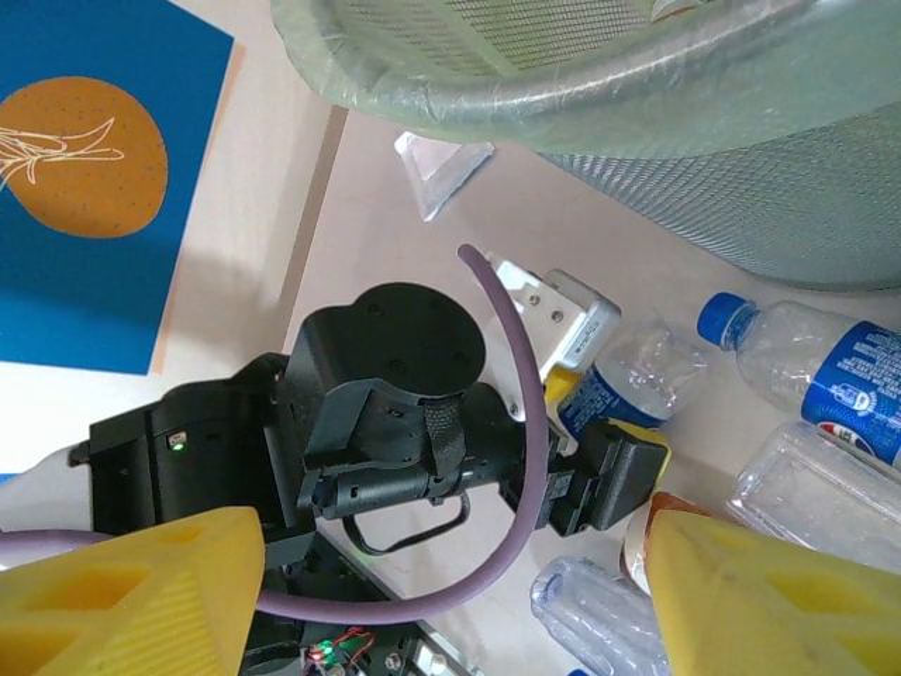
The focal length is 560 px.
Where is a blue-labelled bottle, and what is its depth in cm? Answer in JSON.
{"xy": [827, 366], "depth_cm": 25.5}
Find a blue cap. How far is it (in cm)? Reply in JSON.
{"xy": [718, 327], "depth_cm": 31.0}
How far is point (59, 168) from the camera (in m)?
0.556
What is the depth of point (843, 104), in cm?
10.5
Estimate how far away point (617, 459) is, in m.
0.281
